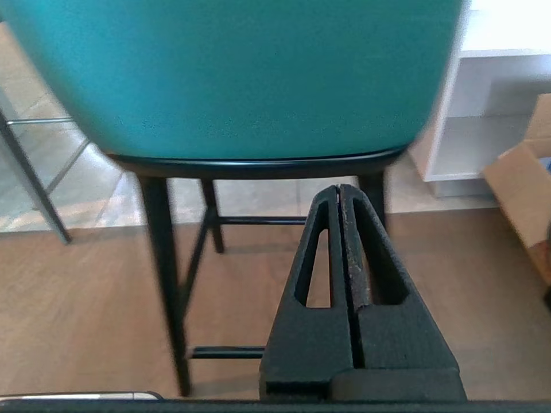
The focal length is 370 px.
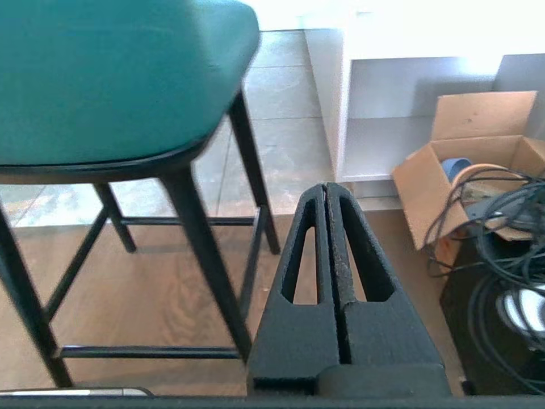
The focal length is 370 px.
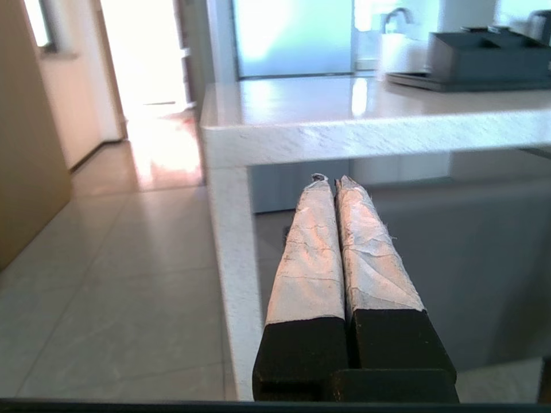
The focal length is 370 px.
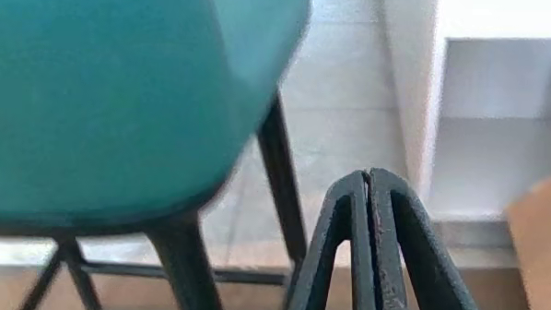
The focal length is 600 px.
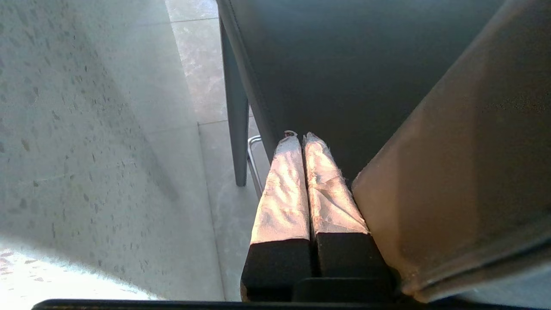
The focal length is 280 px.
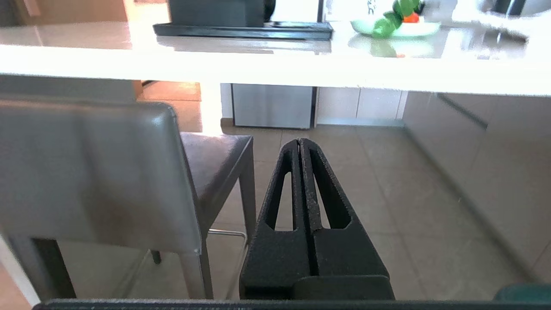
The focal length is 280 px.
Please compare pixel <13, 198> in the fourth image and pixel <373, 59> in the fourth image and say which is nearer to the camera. Pixel <13, 198> in the fourth image
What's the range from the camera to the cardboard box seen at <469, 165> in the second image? 35.5 inches
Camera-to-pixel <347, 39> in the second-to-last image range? 10.2 inches
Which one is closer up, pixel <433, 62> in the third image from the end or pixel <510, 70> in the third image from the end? Pixel <433, 62> in the third image from the end
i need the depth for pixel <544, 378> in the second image 18.8 inches
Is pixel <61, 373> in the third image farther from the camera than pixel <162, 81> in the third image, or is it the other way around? Pixel <162, 81> in the third image
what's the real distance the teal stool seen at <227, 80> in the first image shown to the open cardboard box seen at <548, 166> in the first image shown 36.7 inches
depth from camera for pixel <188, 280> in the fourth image 19.2 inches
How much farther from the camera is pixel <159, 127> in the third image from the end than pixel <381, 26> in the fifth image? 3.8 inches
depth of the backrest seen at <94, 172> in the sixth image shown 15.6 inches
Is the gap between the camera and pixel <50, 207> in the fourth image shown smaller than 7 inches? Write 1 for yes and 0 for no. 0
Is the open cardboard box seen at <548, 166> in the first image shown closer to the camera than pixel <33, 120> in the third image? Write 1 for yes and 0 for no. 1
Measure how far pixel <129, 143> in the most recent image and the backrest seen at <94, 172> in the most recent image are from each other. 3.2 inches
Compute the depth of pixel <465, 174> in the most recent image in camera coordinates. 54.1 inches
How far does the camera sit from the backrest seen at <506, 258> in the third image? 15.4 inches
